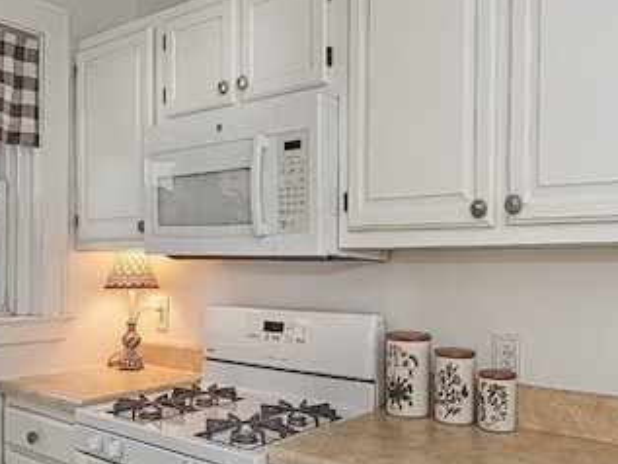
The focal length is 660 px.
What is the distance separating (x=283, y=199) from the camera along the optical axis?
6.11 feet

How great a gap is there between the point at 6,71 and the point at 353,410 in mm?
1691

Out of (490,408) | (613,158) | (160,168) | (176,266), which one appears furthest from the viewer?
(176,266)

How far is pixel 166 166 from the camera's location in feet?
7.04

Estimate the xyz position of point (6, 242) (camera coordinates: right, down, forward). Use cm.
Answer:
(-113, 4, 237)

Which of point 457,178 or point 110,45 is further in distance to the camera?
point 110,45

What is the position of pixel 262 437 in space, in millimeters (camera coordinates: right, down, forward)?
(-119, 512, 1605)

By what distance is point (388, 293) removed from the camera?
2074 millimetres

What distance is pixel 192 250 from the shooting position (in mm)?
2057

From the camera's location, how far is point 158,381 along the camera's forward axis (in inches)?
92.7

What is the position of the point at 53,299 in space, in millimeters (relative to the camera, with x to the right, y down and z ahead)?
(-980, 258, 2432)

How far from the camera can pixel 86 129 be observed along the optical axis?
8.20 feet

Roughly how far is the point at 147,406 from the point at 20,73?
4.37 feet

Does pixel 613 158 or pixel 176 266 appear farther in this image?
pixel 176 266

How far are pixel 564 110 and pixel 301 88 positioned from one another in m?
0.72

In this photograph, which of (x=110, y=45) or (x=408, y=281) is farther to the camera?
(x=110, y=45)

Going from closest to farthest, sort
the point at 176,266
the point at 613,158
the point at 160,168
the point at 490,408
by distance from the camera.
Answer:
the point at 613,158 < the point at 490,408 < the point at 160,168 < the point at 176,266

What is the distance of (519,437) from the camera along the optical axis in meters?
1.69

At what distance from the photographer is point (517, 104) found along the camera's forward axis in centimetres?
154

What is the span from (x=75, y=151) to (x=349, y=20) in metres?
1.28

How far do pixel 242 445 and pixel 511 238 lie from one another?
80 centimetres

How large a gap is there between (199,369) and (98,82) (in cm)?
116

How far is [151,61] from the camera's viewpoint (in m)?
2.29
